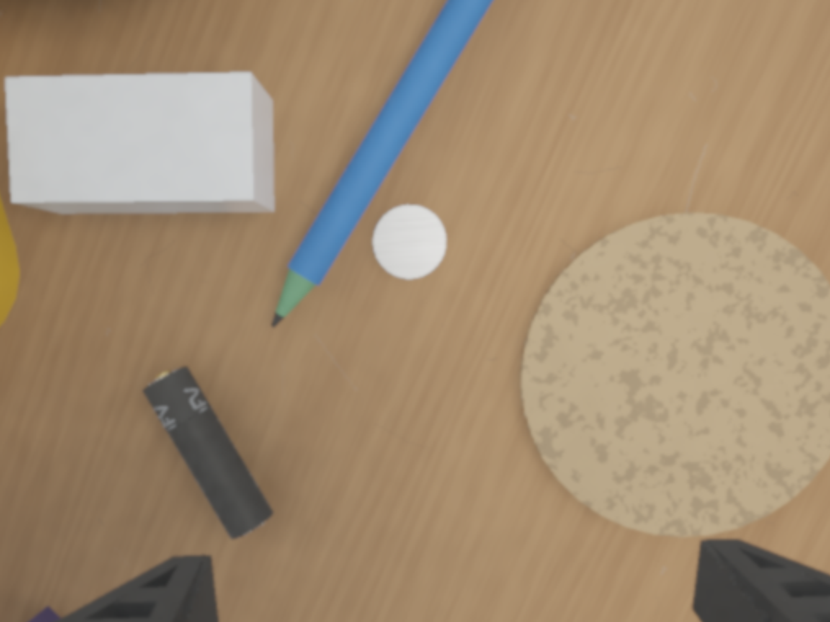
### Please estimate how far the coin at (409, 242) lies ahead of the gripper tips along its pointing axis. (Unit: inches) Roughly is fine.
approximately 5 in

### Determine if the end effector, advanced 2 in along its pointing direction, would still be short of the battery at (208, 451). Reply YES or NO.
YES

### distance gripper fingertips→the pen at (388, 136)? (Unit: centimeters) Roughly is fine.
approximately 13 cm

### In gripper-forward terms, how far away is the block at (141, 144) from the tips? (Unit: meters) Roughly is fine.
approximately 0.11 m

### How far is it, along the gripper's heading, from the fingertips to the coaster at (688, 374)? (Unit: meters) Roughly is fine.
approximately 0.11 m

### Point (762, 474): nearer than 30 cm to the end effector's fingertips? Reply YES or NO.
YES

